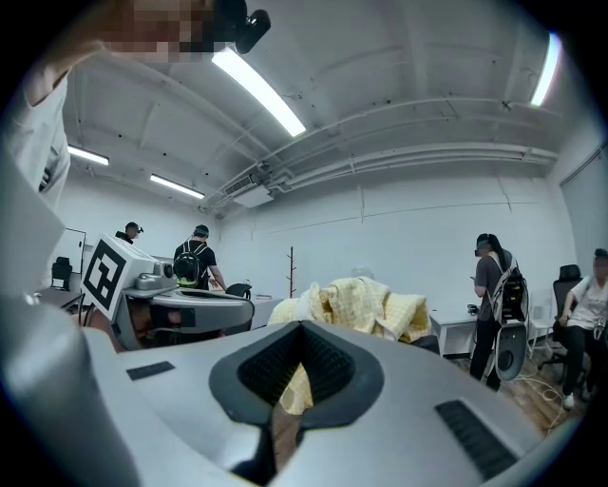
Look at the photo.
Depth reading at the spot at pixel (288,295)?
=> That's 7.9ft.
Are the camera and the spot at pixel (410,292) separated by more than 2ft?
=> yep
Find the depth of the spot at pixel (370,257).
=> About 6.2ft from the camera.
What's the z-distance of the spot at pixel (275,296) from the camera?
=> I'd say 8.3ft.
Give me the direct distance from the spot at pixel (359,210) to the spot at pixel (275,296).
=> Estimated: 6.7ft.
i need the depth for the spot at pixel (314,278)
=> Close to 7.4ft.
